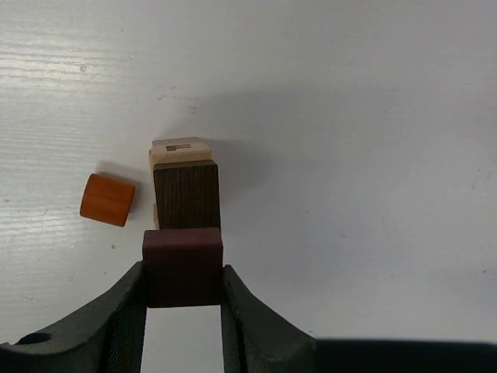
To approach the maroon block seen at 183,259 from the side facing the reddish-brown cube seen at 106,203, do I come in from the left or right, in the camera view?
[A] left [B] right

[A]

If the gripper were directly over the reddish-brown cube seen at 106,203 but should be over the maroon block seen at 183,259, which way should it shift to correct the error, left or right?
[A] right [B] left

[A]

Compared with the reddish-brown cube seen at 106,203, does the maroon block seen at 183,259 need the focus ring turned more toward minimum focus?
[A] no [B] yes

[B]

